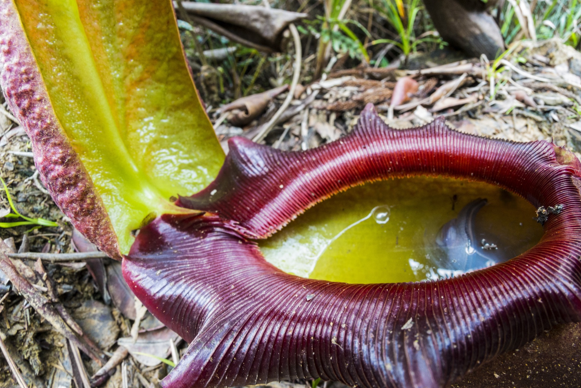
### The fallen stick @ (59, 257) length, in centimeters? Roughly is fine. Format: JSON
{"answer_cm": 5}

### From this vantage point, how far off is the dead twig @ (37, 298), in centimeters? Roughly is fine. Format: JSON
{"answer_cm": 23}

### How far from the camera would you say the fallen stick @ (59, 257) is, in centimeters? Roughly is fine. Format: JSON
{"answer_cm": 25}

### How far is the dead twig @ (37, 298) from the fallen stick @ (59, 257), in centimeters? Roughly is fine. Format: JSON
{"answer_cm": 2}

